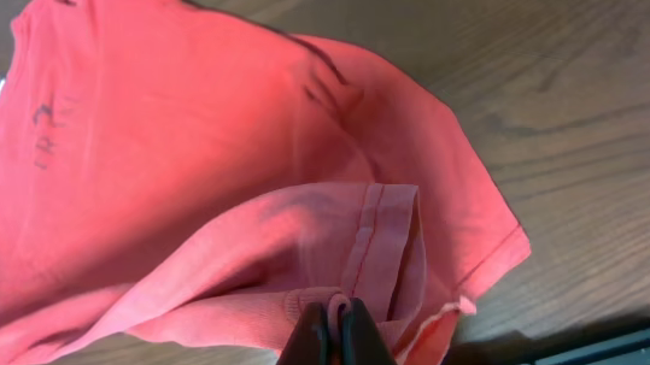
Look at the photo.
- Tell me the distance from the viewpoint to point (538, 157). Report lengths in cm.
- 34.2 cm
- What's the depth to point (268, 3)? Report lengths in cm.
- 41.6 cm
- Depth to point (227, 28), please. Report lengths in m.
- 0.417 m
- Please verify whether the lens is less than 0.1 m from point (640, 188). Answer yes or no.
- no
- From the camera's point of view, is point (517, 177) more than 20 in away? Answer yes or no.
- no
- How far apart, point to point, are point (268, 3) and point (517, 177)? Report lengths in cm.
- 30.6 cm
